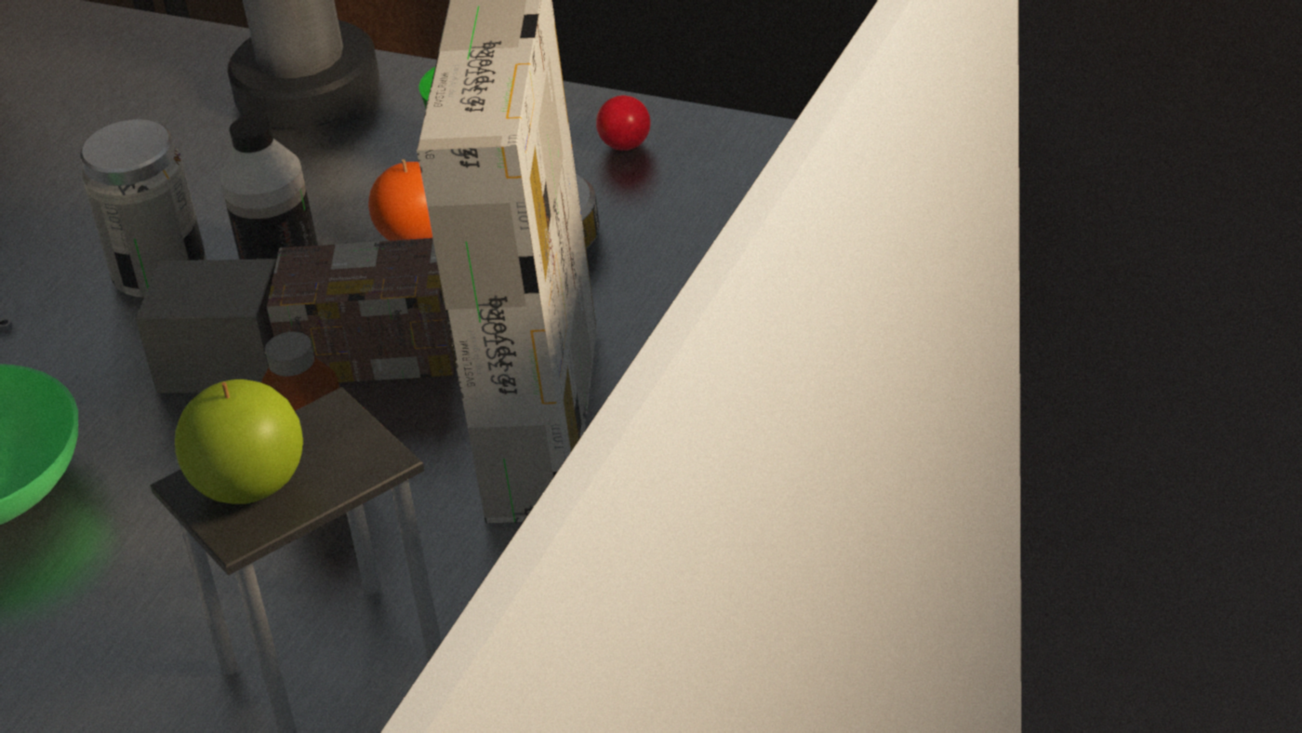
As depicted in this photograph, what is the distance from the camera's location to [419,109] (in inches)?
82.02

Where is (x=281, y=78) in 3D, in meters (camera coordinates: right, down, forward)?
(-0.300, -0.233, 2.074)

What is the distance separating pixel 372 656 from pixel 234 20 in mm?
2488

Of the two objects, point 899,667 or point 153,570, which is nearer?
point 153,570

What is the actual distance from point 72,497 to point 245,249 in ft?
0.81

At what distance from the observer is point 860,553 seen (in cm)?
178.3

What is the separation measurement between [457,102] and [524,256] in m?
0.10

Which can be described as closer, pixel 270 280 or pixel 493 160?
pixel 493 160

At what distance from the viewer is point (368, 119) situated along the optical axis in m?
2.08

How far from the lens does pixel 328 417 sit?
1.54 metres

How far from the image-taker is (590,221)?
6.233ft

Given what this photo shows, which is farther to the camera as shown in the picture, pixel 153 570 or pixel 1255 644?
pixel 1255 644

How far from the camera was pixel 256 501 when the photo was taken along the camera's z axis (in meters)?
1.49

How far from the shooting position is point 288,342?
1.67 m

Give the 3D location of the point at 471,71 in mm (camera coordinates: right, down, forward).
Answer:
(-110, -180, 1559)

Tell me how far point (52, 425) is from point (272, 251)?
0.21m

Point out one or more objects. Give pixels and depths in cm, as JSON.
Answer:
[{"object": "bottle", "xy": [264, 193], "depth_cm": 185.1}]

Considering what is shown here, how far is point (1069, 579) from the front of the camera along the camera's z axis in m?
2.83
